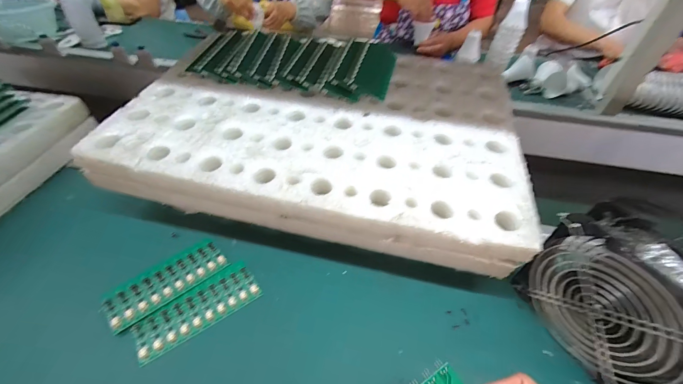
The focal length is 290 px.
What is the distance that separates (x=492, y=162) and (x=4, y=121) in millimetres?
787

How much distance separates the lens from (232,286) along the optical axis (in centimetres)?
37.5

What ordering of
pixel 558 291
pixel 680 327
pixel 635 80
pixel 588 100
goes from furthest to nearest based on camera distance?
pixel 588 100 > pixel 635 80 > pixel 558 291 > pixel 680 327

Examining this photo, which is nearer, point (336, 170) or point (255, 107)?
point (336, 170)

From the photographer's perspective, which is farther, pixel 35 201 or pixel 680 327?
pixel 35 201

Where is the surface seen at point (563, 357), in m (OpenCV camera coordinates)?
(0.249, 0.186, 0.330)

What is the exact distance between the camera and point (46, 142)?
0.501 m

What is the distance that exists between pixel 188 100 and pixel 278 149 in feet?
0.593

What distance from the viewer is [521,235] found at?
1.007 feet

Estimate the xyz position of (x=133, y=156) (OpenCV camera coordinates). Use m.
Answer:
(-0.255, -0.043, 0.360)

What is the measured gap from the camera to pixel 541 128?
23.23 inches

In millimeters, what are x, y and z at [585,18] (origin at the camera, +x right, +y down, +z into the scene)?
(986, -701, 1185)

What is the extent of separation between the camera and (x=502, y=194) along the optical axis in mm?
345

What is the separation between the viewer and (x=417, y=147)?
391 mm

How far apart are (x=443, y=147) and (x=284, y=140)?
213 mm

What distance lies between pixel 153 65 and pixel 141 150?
0.621m

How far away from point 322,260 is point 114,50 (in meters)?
0.853

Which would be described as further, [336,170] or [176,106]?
[176,106]

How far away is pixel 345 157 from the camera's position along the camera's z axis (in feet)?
1.245

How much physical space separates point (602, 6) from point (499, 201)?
136.6cm

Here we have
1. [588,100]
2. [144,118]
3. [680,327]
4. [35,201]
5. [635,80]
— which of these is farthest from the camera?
[588,100]

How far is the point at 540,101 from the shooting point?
0.818m

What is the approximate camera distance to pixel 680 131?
2.257 ft
